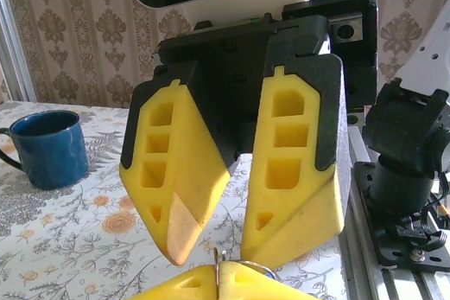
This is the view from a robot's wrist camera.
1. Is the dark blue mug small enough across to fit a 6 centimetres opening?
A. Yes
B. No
B
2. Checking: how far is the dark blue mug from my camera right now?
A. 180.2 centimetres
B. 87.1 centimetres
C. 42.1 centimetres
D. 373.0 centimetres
C
